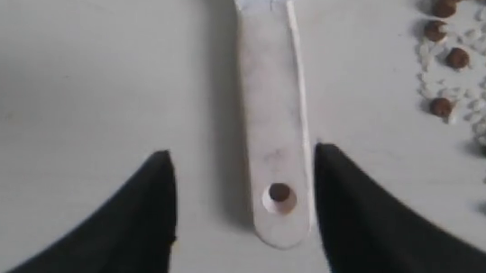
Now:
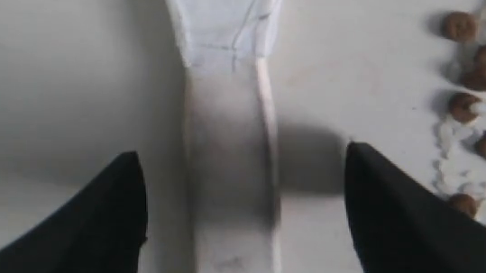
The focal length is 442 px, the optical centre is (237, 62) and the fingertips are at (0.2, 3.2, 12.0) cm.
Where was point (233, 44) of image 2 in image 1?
out of view
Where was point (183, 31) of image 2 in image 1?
out of view
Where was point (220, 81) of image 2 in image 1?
[262, 18]
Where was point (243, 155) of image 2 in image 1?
[278, 71]
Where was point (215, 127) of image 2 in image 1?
[259, 51]
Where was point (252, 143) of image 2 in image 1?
[285, 62]
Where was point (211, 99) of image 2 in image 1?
[256, 31]
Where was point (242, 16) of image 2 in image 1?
out of view
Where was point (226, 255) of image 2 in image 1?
[270, 149]
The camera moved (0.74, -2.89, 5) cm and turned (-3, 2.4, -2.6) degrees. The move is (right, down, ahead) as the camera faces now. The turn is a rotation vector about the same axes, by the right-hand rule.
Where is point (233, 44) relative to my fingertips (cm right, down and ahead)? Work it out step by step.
Same point in image 1: out of view, so can't triangulate
Depth by eye ≈ 10.8 cm
Right of the camera = (x - centre x) * depth / focal length = (233 - 237) * 10.8 / 442 = -0.1 cm
Down from the camera = (y - centre y) * depth / focal length = (44 - 62) * 10.8 / 442 = -0.4 cm
Offset = (right, down, depth) - fingertips = (-0.1, -0.4, 10.8) - (0.2, 3.2, 12.0) = (-0.3, -3.6, -1.2) cm
If I closed now, would that point be between the fingertips? no
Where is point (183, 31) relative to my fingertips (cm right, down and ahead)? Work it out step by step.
Same point in image 1: out of view, so can't triangulate
Depth by eye ≈ 10.7 cm
Right of the camera = (x - centre x) * depth / focal length = (183 - 237) * 10.7 / 442 = -1.3 cm
Down from the camera = (y - centre y) * depth / focal length = (31 - 62) * 10.7 / 442 = -0.8 cm
Offset = (right, down, depth) - fingertips = (-1.3, -0.8, 10.7) - (0.2, 3.2, 12.0) = (-1.5, -4.0, -1.3) cm
If I closed now, would that point be between the fingertips? no
